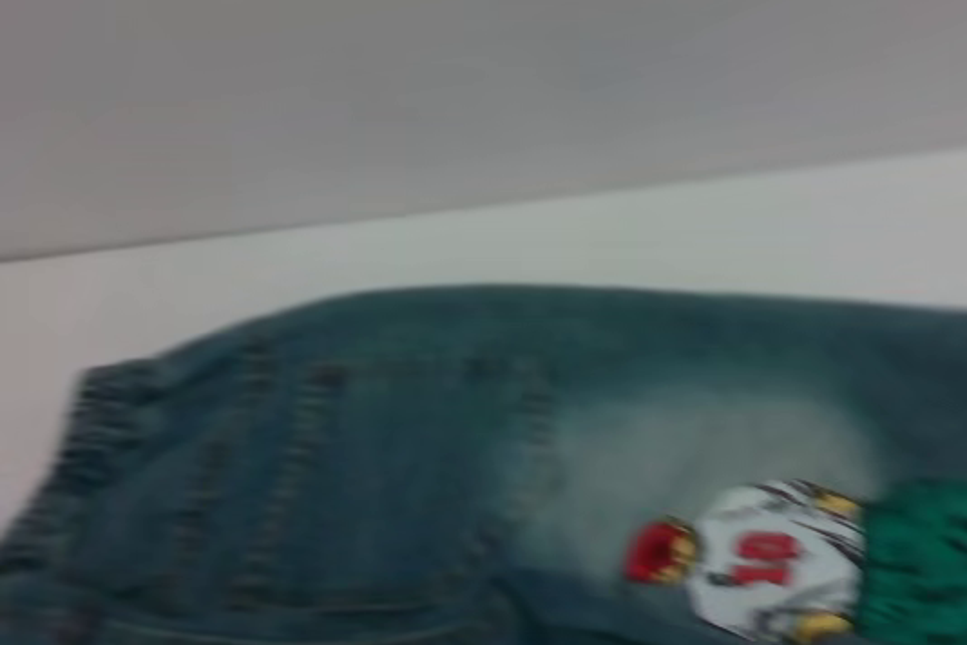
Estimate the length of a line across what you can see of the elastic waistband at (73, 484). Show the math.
Real size ≈ 11.3 cm
Opposite edges: (32, 570), (135, 360)
Apparent size = √((135 - 32)² + (570 - 360)²) = 234 px
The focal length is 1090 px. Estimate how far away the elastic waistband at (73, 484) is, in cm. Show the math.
Distance from the camera = focal length · real size / apparent size = 1090 · 11.3 / 234 = 52.6 cm
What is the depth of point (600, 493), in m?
0.42
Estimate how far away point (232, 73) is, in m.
0.51
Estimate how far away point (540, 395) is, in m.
0.47
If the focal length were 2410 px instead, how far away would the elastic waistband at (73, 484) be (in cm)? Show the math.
Distance from the camera = focal length · real size / apparent size = 2410 · 11.3 / 234 = 116.4 cm
